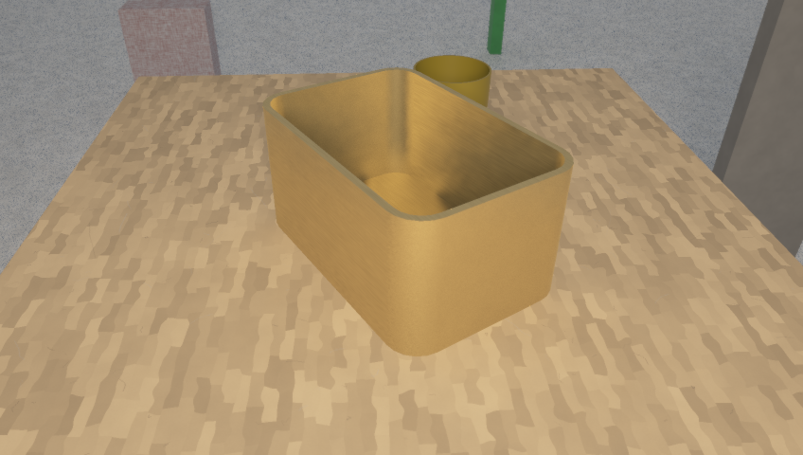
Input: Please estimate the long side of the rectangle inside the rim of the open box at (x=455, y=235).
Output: 22.0 cm
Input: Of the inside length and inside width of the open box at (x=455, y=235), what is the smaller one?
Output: 14.2 cm
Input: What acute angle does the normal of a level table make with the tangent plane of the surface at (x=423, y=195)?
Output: 90°
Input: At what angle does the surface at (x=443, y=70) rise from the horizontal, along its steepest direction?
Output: 89°
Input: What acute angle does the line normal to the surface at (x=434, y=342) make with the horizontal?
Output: 0°
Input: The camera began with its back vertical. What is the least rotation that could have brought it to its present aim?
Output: 34°
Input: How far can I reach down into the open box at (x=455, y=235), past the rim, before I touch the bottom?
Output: 10.9 cm
